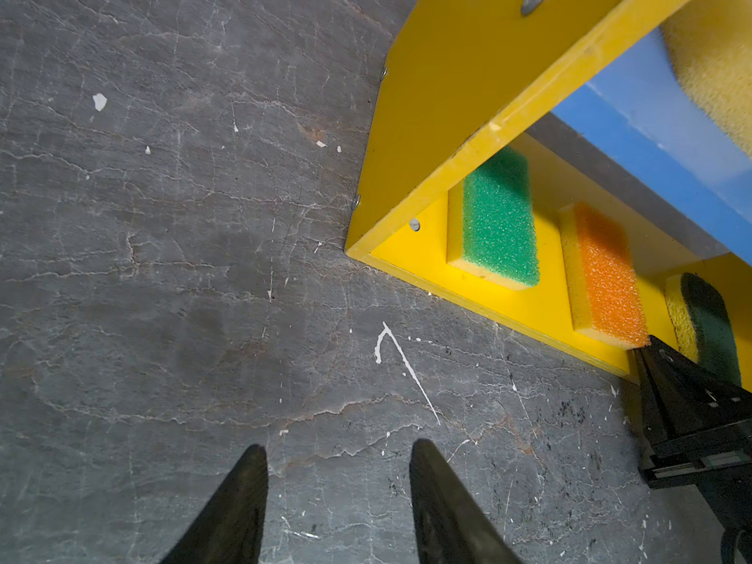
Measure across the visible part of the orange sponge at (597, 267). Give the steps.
Physical size: about 12.1 cm
Edge pixels: (585, 203), (614, 346)
Apparent size = sqrt((614 - 585)^2 + (346 - 203)^2) = 146 px
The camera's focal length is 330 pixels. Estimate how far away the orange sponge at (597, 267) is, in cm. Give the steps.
Distance = focal length * physical size / apparent size = 330 * 12.1 / 146 = 27.3 cm
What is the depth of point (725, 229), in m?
0.132
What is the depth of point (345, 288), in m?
0.210
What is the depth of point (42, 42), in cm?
17.6
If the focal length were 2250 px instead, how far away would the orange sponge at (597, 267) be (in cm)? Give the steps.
Distance = focal length * physical size / apparent size = 2250 * 12.1 / 146 = 186.5 cm
